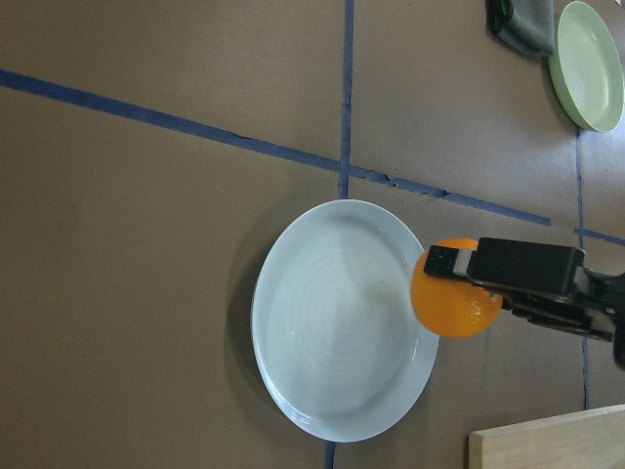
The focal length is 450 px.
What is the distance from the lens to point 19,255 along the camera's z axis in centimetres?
26.0

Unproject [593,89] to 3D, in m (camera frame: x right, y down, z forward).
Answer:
(0.412, -0.218, 0.665)

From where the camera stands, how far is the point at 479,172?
50.2 cm

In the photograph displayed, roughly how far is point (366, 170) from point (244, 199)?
0.413 ft

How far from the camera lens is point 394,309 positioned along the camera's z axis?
41.0 cm

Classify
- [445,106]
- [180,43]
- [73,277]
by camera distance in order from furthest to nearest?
1. [445,106]
2. [180,43]
3. [73,277]

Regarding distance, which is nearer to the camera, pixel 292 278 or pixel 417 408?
pixel 292 278

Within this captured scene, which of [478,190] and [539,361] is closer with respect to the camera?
[478,190]

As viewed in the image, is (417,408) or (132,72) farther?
(417,408)

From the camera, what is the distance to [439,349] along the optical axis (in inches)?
17.38

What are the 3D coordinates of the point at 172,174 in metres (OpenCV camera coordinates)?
(-0.097, -0.043, 0.313)

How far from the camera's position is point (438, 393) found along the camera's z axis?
435 mm

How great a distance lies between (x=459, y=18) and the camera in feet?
1.669

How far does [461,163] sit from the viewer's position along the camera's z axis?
1.595 feet

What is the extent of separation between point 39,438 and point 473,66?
524 mm

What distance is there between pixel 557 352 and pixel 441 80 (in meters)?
0.353

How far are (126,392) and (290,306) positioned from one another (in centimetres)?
12.8

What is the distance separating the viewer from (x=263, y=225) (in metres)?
0.348

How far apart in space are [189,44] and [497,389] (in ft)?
1.453

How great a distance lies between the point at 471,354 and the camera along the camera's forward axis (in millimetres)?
466

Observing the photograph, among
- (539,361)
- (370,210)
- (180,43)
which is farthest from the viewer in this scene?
(539,361)

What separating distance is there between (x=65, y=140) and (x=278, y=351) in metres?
0.203

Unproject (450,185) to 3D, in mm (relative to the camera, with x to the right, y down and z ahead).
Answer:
(143, -54, 473)
